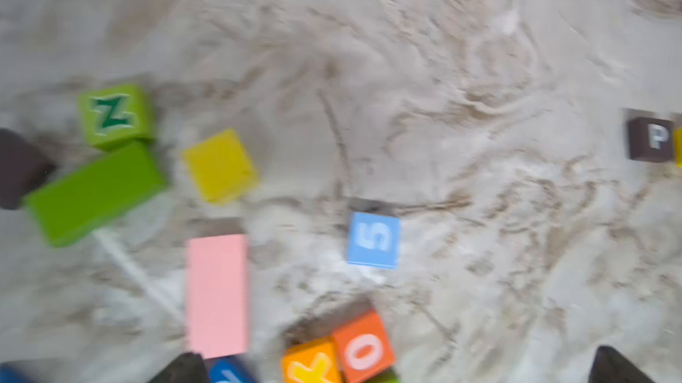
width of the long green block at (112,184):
31 mm.
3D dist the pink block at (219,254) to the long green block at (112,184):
67 mm.
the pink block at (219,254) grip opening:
31 mm.
